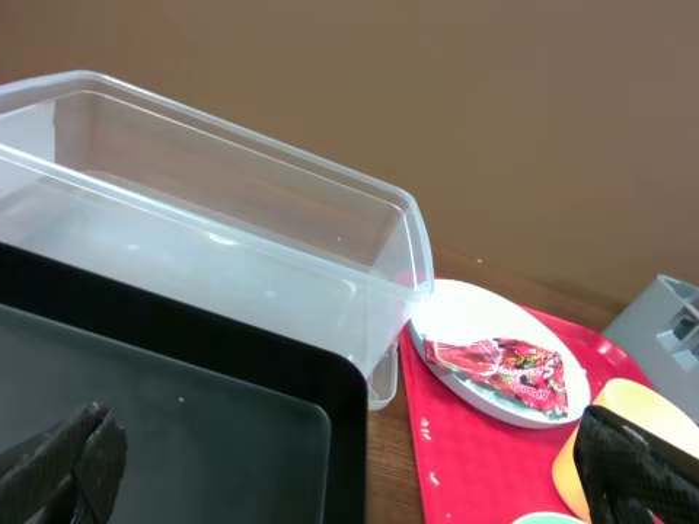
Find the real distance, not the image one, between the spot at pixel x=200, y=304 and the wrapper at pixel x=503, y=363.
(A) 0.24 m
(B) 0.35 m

A

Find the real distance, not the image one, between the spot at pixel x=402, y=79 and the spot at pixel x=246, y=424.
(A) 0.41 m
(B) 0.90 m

A

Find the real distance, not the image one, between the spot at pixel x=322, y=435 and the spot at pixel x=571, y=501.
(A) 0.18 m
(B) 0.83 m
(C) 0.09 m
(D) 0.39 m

A

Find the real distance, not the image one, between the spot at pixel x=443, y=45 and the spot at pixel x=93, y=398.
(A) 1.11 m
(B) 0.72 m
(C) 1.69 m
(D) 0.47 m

D

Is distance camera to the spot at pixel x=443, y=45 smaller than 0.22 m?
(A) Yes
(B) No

B

